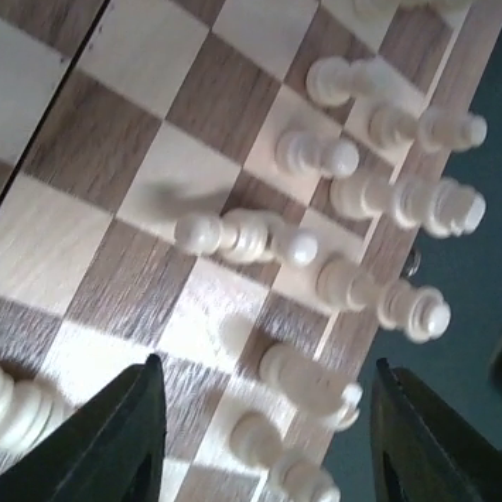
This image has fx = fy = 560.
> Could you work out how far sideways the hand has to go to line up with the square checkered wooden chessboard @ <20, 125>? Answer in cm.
To line the gripper up with the square checkered wooden chessboard @ <20, 125>, it needs to move 6.3 centimetres to the left.
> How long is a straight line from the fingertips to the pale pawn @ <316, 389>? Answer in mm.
Right now, the pale pawn @ <316, 389> is 77 millimetres from the gripper tips.
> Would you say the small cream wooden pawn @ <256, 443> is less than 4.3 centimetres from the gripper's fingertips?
No
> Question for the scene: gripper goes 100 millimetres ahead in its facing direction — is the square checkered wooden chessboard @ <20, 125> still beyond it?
No
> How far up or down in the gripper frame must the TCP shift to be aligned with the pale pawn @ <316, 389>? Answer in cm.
For the arm to point straight at the pale pawn @ <316, 389>, its up/down shift in the end effector's frame is 5.2 centimetres down.
